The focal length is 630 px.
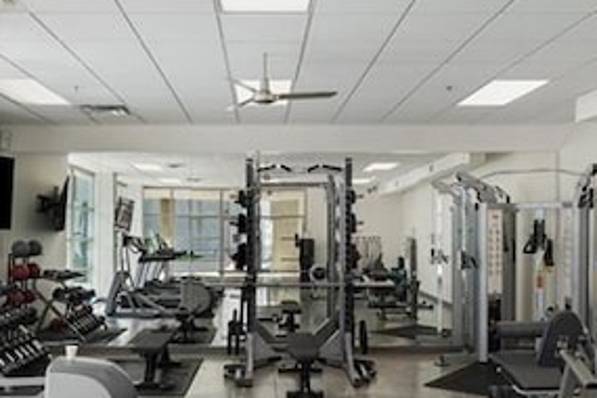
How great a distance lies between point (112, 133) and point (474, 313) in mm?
4792

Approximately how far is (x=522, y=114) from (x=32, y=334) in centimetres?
597

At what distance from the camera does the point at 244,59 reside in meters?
4.97

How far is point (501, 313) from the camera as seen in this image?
296 inches

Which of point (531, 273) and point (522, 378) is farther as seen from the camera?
point (531, 273)

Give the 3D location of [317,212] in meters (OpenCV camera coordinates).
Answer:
(0.42, 0.38, 15.31)

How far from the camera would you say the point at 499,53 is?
16.1ft

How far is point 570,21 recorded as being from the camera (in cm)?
426

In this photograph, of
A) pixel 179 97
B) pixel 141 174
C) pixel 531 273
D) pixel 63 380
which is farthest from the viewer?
pixel 141 174

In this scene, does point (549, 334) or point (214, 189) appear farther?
point (214, 189)

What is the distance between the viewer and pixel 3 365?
18.8ft

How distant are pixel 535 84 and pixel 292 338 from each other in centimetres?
320

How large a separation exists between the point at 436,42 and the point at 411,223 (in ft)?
34.7

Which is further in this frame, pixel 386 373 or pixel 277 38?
pixel 386 373

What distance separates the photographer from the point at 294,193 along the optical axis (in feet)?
50.8

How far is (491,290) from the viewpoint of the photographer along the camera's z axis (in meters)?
7.25

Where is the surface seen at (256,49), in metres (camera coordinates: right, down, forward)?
(-0.32, -1.09, 4.71)

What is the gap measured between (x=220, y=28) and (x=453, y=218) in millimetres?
4735

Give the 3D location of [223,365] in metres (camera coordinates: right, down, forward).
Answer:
(-0.85, 1.86, 6.77)

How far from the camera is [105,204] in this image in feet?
41.8

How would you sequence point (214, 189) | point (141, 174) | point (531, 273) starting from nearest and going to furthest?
point (531, 273)
point (141, 174)
point (214, 189)

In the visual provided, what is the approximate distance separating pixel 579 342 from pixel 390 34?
2.53 metres

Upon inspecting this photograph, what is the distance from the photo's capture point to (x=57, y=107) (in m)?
6.65
